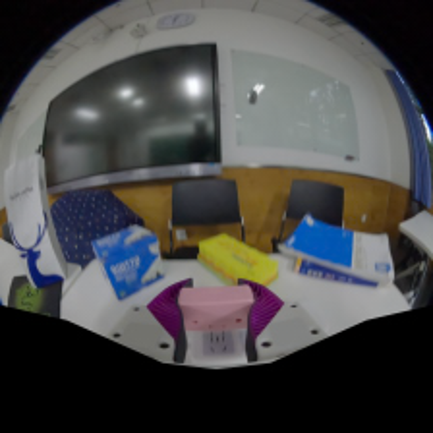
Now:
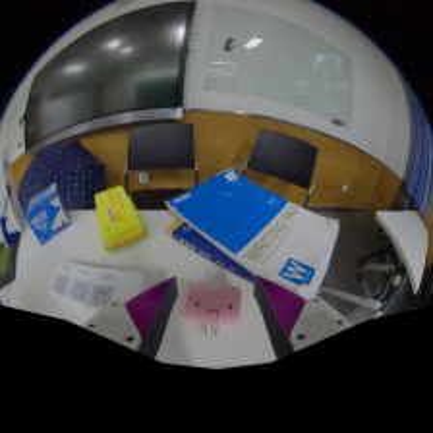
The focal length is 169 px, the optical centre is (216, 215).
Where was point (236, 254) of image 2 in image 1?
[351, 268]
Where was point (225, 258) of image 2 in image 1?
[343, 274]
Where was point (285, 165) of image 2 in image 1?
[319, 209]
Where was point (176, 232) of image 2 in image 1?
[304, 267]
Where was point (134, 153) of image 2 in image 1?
[179, 209]
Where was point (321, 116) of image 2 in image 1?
[336, 156]
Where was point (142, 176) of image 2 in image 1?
[179, 233]
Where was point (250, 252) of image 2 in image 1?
[356, 265]
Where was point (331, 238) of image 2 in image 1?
[387, 246]
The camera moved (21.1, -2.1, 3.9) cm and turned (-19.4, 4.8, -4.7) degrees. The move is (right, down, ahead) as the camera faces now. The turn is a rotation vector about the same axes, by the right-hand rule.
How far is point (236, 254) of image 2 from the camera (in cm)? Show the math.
Same point in image 1: (351, 268)
Lens distortion: too large to triangulate
Depth by eye ≈ 24.9 cm
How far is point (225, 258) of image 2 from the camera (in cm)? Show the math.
Same point in image 1: (343, 274)
Lens distortion: too large to triangulate
Depth by eye ≈ 25.6 cm
